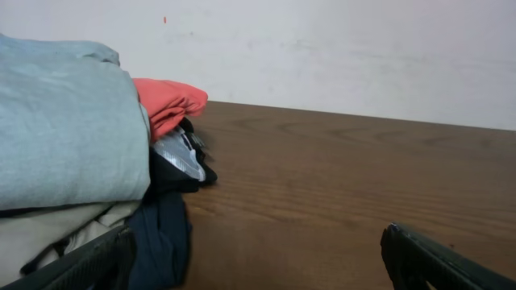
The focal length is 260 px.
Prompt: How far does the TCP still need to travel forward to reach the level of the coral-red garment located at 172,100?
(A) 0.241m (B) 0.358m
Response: (A) 0.241m

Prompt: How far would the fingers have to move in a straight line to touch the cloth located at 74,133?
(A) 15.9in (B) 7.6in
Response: (B) 7.6in

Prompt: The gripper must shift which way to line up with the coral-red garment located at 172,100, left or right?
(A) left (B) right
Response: (A) left

